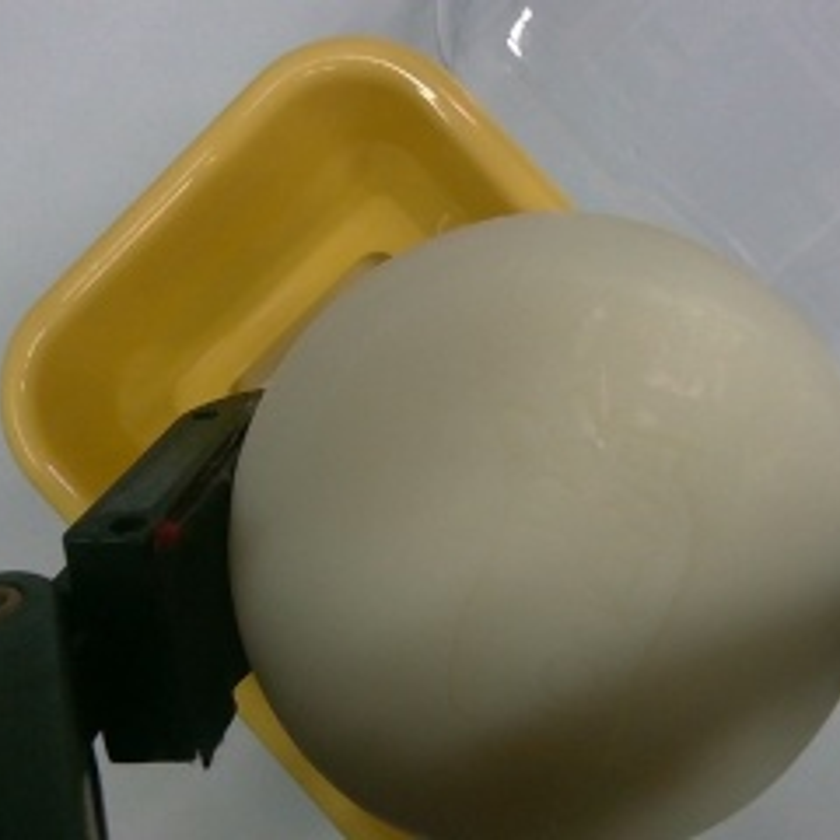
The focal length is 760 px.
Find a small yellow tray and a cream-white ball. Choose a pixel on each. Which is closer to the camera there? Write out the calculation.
Small yellow tray: pixel (208, 299), depth ≈ 14.0 cm
Cream-white ball: pixel (561, 526), depth ≈ 6.8 cm
Depths: 6.8 < 14.0
Closer to the camera: cream-white ball
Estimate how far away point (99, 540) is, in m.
0.07
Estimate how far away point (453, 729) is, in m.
0.07
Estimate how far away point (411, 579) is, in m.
0.07
